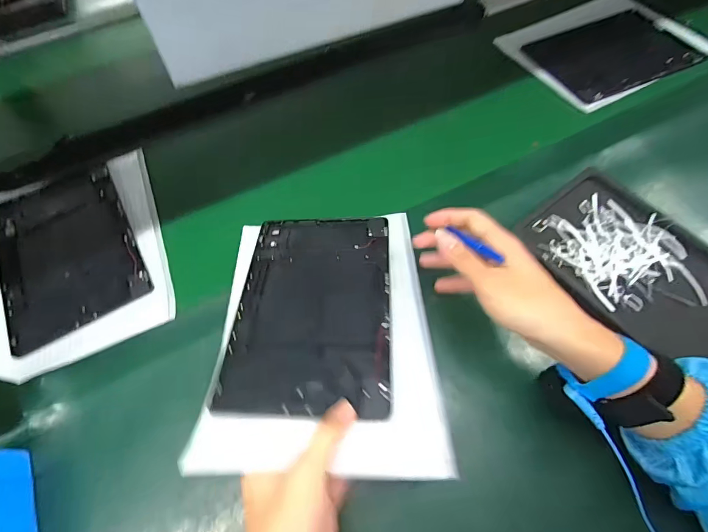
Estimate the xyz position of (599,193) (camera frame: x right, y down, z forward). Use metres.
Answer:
(0.287, -0.086, 0.468)

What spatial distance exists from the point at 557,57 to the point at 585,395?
1.796ft

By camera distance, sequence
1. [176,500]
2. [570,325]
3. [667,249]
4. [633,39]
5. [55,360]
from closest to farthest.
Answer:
[570,325]
[176,500]
[55,360]
[667,249]
[633,39]

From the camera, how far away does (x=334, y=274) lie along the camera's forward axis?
1.370ft

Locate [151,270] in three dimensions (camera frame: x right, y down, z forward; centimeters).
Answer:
(-24.2, 0.5, 44.3)

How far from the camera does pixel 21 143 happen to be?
0.677 metres

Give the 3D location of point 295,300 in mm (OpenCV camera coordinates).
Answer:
(-63, 36, 401)

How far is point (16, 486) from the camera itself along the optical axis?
30.6 cm

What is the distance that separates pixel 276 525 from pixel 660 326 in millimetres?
434

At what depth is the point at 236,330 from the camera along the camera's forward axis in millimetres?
376

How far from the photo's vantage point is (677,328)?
1.381 feet

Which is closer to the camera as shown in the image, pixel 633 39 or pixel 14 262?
pixel 14 262

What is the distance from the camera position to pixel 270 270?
425 millimetres

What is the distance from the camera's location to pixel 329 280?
0.414 m

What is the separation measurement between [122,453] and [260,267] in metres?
0.218

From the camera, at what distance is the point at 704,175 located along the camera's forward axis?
899 mm

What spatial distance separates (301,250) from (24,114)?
65.9cm

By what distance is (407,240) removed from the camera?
43.9 cm

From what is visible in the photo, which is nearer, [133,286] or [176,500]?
[176,500]

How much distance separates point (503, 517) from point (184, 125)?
0.604 metres

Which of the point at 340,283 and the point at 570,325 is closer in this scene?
the point at 570,325

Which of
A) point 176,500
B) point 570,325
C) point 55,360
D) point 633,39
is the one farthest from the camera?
point 633,39

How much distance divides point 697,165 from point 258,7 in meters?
1.006
